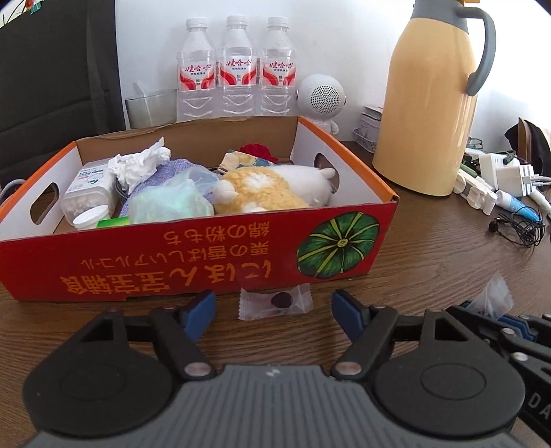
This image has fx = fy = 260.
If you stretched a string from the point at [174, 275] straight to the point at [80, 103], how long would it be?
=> 11.9 in
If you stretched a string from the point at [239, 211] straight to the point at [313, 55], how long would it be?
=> 14.5 in
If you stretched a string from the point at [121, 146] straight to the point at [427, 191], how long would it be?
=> 16.9 in
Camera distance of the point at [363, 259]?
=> 7.3 in
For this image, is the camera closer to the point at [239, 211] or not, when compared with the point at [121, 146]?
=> yes
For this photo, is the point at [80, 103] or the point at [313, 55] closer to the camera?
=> the point at [80, 103]
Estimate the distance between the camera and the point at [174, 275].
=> 6.1 in
